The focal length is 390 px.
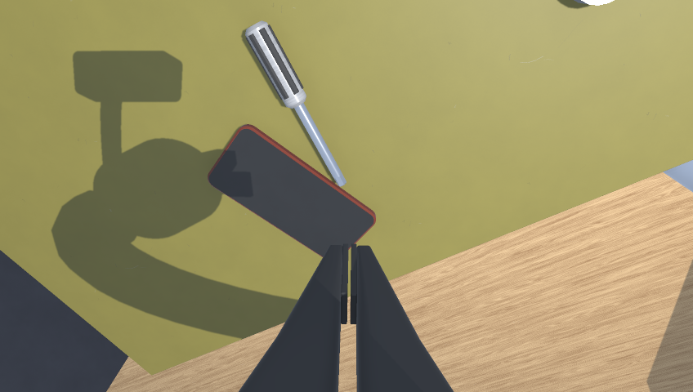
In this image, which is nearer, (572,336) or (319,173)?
(319,173)

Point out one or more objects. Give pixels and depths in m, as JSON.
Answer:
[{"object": "phone", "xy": [288, 192], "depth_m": 0.379}, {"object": "screwdriver", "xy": [288, 86], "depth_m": 0.318}]

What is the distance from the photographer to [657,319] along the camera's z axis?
156.3 cm

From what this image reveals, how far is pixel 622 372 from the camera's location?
1.724 m

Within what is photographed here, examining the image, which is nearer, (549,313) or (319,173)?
(319,173)

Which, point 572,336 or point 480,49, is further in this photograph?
point 572,336

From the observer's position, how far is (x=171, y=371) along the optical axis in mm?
1887

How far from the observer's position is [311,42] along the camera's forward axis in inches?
12.56

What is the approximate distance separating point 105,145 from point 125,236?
0.347 feet

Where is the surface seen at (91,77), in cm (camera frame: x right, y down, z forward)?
(-22.2, -10.3, 34.3)

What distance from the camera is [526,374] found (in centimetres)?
176.3

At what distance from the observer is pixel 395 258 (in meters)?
0.422

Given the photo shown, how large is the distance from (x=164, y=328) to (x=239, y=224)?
0.653 ft

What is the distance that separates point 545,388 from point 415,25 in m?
1.996

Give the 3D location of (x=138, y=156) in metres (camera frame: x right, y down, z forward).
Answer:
(-0.199, -0.038, 0.378)

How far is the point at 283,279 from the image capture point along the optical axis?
1.460ft

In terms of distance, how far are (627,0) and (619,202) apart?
4.117ft

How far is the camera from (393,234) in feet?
1.335
